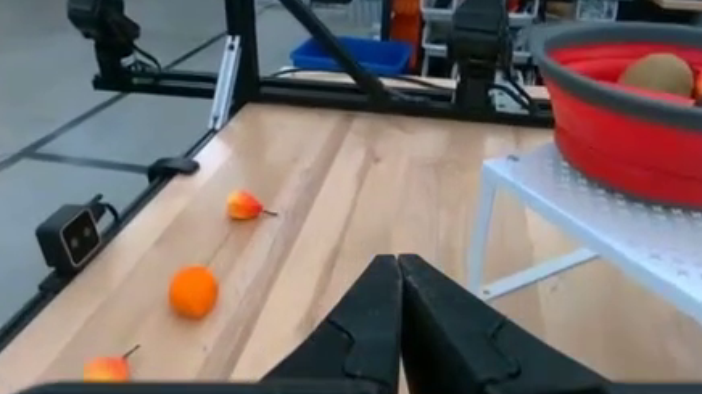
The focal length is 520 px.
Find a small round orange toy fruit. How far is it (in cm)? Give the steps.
Location: (192, 285)
Edge pixels: (194, 267), (194, 319)
Size in the image = 319 - 267 = 52 px
True size ≈ 4.2 cm
Depth = focal length × true size / size in the image = 520 × 4.2 / 52 = 42.0 cm
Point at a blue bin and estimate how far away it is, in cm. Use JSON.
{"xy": [382, 55], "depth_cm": 256.3}
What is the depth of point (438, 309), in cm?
7.8
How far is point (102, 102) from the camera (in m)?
2.974
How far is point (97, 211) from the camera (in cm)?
52.0
